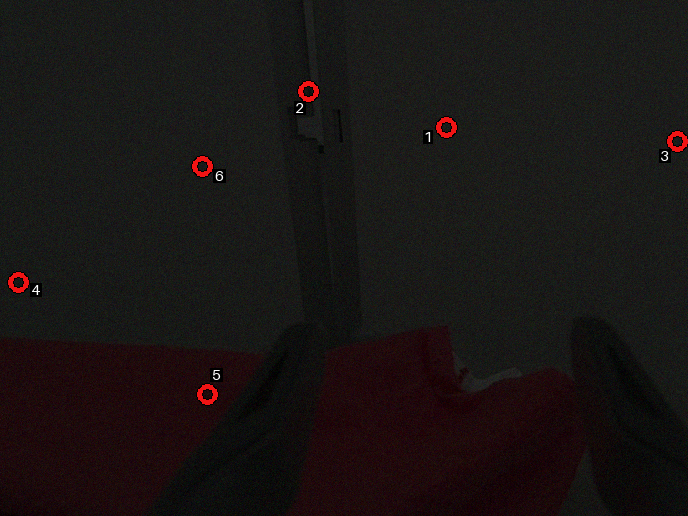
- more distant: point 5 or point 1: point 1
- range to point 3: 61.8 centimetres
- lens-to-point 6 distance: 74.7 centimetres
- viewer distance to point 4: 85.5 centimetres
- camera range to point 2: 69.2 centimetres
